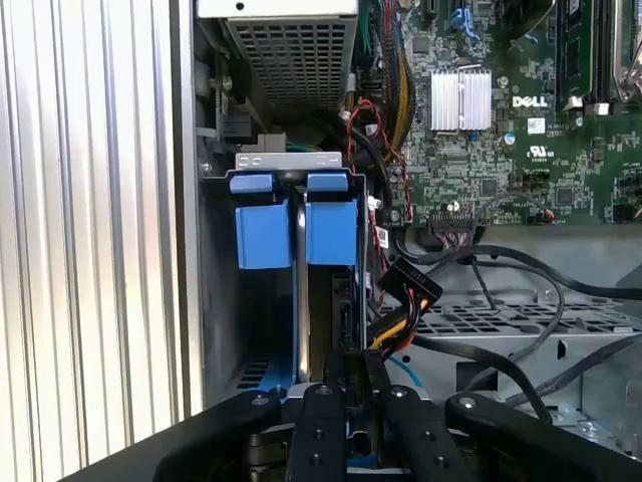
<question>Camera-to-perforated cage at (523, 315) range? Report lengths in inches.</question>
<answer>10.8</answer>
<question>dist the perforated cage at (523, 315) to the surface at (592, 424)? Report lengths in inches.</question>
<answer>3.1</answer>
<question>How much distance lies between the surface at (500, 219) and the surface at (17, 265), point to point? Report lengths in inches.</question>
<answer>15.2</answer>
<question>For this image, determine the depth of the surface at (374, 222). Report lengths in inches.</question>
<answer>10.2</answer>
